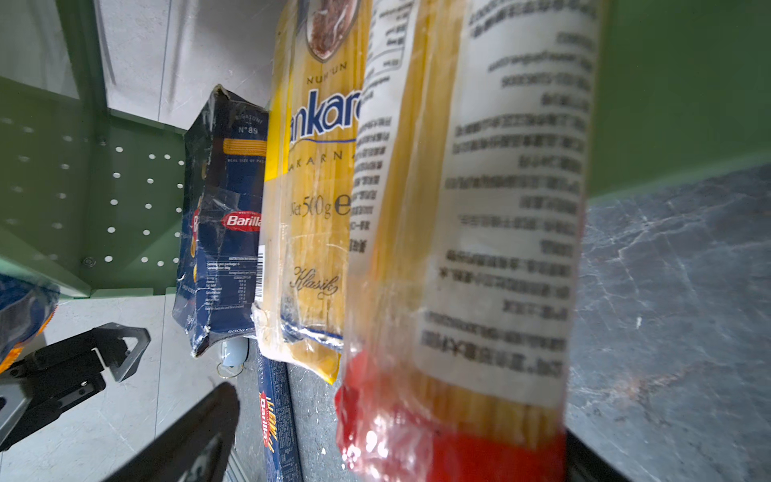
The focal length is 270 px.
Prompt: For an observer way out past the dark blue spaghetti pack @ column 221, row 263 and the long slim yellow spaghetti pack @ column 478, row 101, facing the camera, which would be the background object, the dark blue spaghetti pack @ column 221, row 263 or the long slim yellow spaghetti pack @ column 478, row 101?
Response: the long slim yellow spaghetti pack

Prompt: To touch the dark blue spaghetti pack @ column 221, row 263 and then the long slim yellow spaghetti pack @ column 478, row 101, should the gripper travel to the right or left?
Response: right

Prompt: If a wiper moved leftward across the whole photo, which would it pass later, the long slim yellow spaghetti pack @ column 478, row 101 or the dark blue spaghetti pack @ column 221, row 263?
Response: the dark blue spaghetti pack

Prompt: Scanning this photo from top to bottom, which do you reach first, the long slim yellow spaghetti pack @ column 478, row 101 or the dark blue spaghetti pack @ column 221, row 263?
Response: the long slim yellow spaghetti pack

